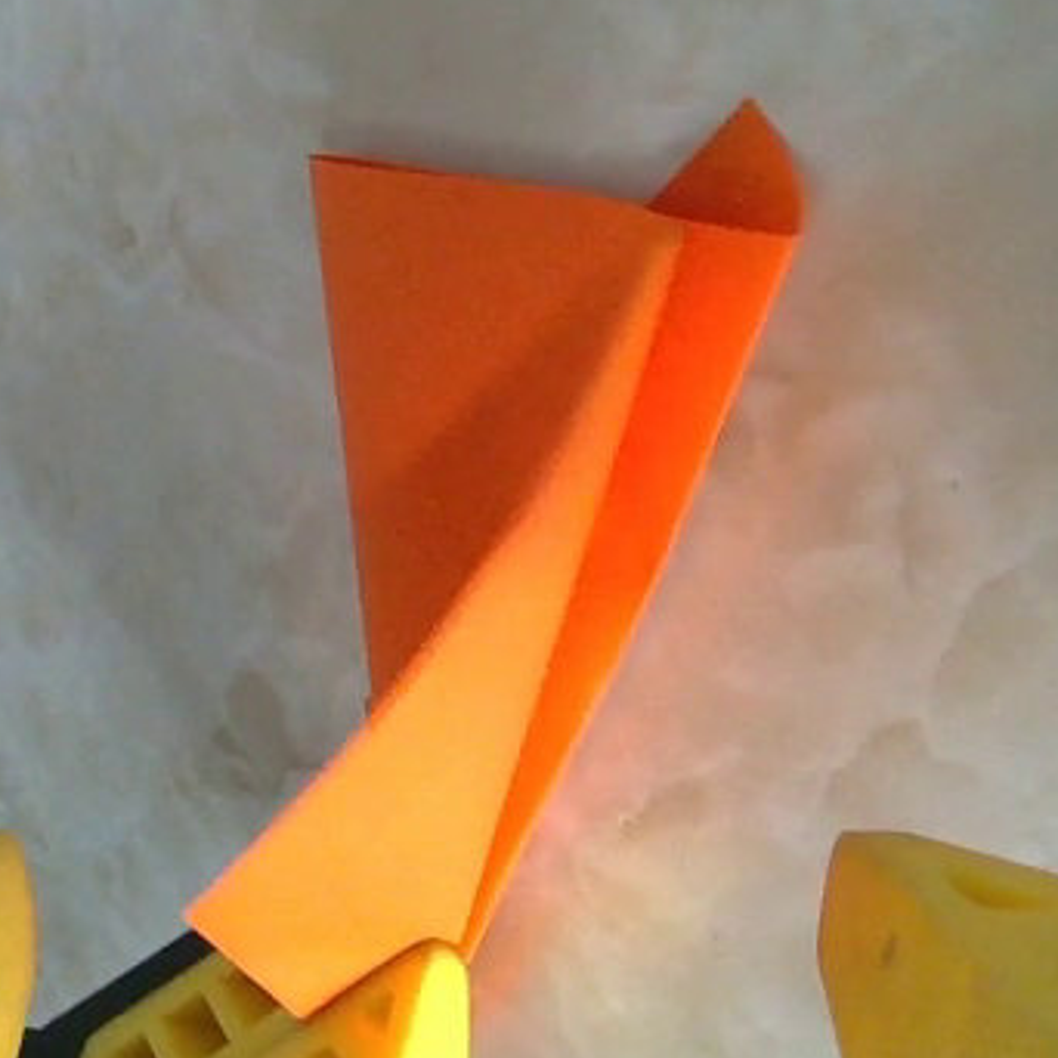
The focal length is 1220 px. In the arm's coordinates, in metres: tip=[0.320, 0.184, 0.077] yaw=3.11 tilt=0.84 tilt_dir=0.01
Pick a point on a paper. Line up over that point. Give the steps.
Paper: pixel (539, 344)
Spot straight below the gripper: (885, 562)
Gap right in the image ~ -0.047 m
Gap up in the image ~ 0.012 m
Image right, in the arm's axes = (cos(yaw), sin(yaw)) = (cos(3.11), sin(3.11)) = (-1.000, 0.032)
Image up, in the arm's axes = (-sin(yaw), cos(yaw)) = (-0.032, -1.000)
Move = gap right * image right + gap up * image up = -0.047 * (-1.000, 0.032) + 0.012 * (-0.032, -1.000) = (0.047, -0.014) m
Goal = tip + move = (0.320, 0.184) + (0.047, -0.014) = (0.367, 0.170) m
Length of the move = sqrt(0.047**2 + (-0.014)**2) = 0.049 m
Lined up before the move (within 0.02 m)? 0.049 >= 0.02, so no
